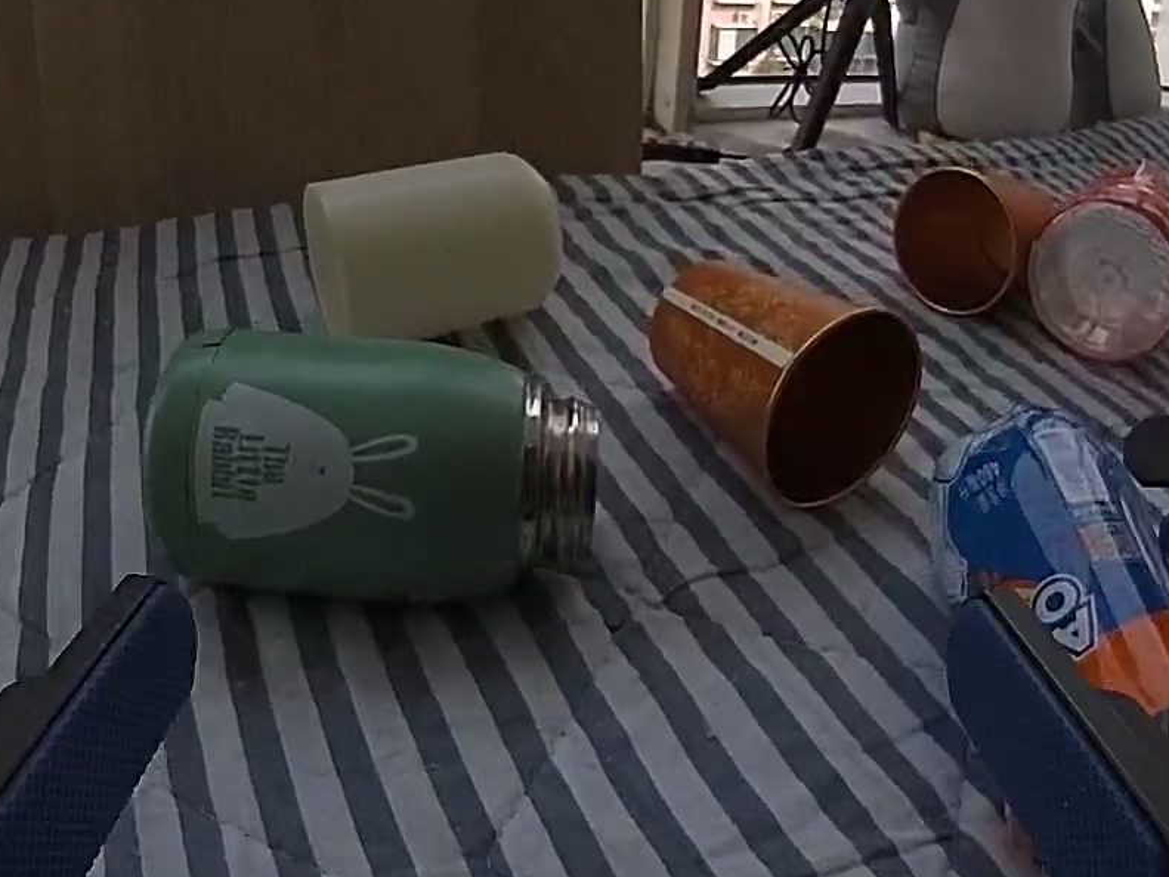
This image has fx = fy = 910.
the orange cup at (745, 370) longest dimension (m): 0.10
width across the green flask (m): 0.07
breadth of the orange cup at (745, 370) (m): 0.06
